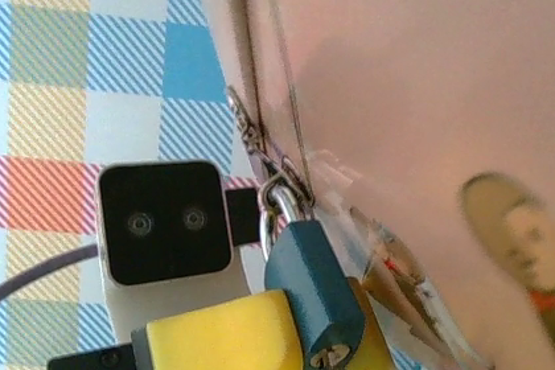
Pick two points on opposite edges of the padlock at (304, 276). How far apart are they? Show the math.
Physical span ≈ 2.9 cm
Edge pixels: (285, 227), (341, 368)
Span in the image = sqrt((341 - 285)^2 + (368 - 227)^2) = 152 px
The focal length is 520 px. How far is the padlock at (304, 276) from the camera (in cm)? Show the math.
Depth = focal length * physical span / span in the image = 520 * 2.9 / 152 = 9.9 cm
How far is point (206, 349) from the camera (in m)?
0.103
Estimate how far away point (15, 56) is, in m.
0.597
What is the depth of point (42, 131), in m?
0.611
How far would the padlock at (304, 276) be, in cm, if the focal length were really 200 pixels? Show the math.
Depth = focal length * physical span / span in the image = 200 * 2.9 / 152 = 3.8 cm
